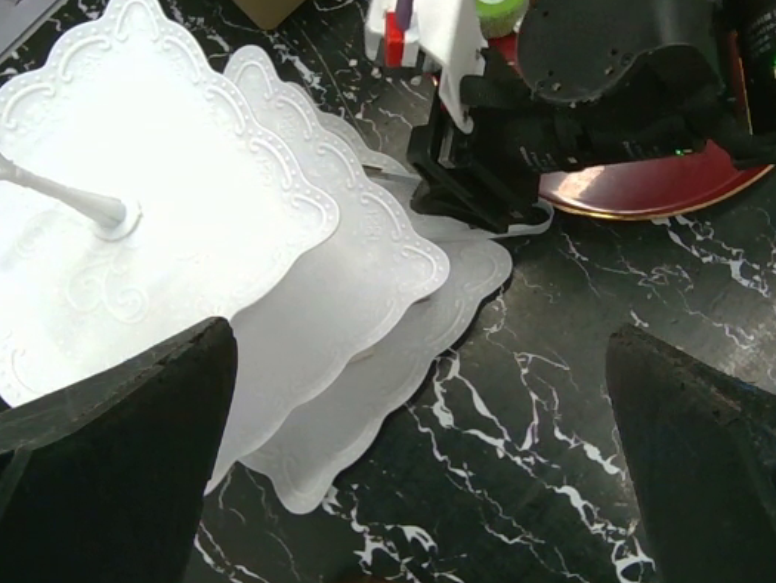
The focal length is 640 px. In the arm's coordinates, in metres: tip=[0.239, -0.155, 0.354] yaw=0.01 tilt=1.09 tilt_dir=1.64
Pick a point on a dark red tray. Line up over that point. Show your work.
Dark red tray: at (664, 187)
Where the gripper would land: (475, 369)
Offset right in the picture ≈ 0.143 m
Offset up in the picture ≈ 0.136 m
Picture right, in the arm's axes = (cos(yaw), sin(yaw)) = (cos(0.01), sin(0.01)) = (1.000, 0.010)
Picture up, in the arm's axes = (-sin(yaw), cos(yaw)) = (-0.010, 1.000)
Move = offset right × picture right + offset up × picture up = 0.143 × (1.000, 0.010) + 0.136 × (-0.010, 1.000) = (0.142, 0.137) m
New position = tip + move = (0.239, -0.155) + (0.142, 0.137) = (0.381, -0.018) m
Length of the move = √(0.142² + 0.137²) = 0.197 m
Lined up before moving (within 0.02 m)? 0.197 ≥ 0.02, so no
